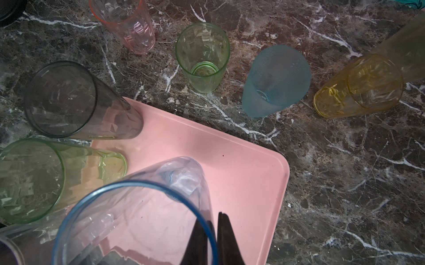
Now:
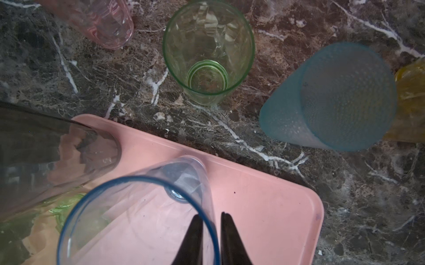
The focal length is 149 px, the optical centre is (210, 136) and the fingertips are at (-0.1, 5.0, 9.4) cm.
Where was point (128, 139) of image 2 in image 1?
[149, 115]
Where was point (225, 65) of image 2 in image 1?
[217, 65]
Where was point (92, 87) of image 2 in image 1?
[125, 80]
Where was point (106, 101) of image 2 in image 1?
[134, 89]
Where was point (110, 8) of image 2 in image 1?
[143, 28]
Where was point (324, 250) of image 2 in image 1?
[292, 203]
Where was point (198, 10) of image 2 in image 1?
[197, 29]
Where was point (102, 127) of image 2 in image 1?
[132, 105]
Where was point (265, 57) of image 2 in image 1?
[247, 59]
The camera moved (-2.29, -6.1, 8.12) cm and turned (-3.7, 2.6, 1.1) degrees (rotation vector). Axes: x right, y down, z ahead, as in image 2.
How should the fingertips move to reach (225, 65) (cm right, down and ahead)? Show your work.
Match in image 1: (217, 65)
Lens distortion: small
With the camera's turn undone = (217, 65) rotated by (3.7, -2.6, -1.1) degrees = (209, 53)
Parallax in x = 209 - 225 = -16 px
Pixels from centre = 209 - 210 = -1 px
Depth = (focal length × move right - pixels from centre × move ahead) / parallax = (149 × (-2.29) - (-1) × 8.12) / (-16) = (-341.21 - (-8.12)) / (-16) = -333.09 / (-16) = 20.8 cm
Right of the camera ≈ 2.0 cm
Down from the camera ≈ -9.3 cm
Offset = (right, down, depth) - fingertips = (2.0, -9.3, 20.8) - (-0.1, 5.0, 9.4) = (2.1, -14.3, 11.4) cm
Between the fingers? no
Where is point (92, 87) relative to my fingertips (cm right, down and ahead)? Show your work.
Match in image 1: (125, 80)
Lens distortion: small
With the camera's turn undone = (125, 80) rotated by (3.7, -2.6, -1.1) degrees = (112, 69)
Parallax in x = 112 - 92 = 20 px
Pixels from centre = 112 - 210 = -98 px
Depth = (focal length × move right - pixels from centre × move ahead) / parallax = (149 × (-2.29) - (-98) × 8.12) / 20 = (-341.21 - (-795.76)) / 20 = 454.55 / 20 = 22.7 cm
Right of the camera ≈ -17.9 cm
Down from the camera ≈ -7.1 cm
Offset = (right, down, depth) - fingertips = (-17.9, -7.1, 22.7) - (-0.1, 5.0, 9.4) = (-17.8, -12.1, 13.3) cm
Between the fingers? no
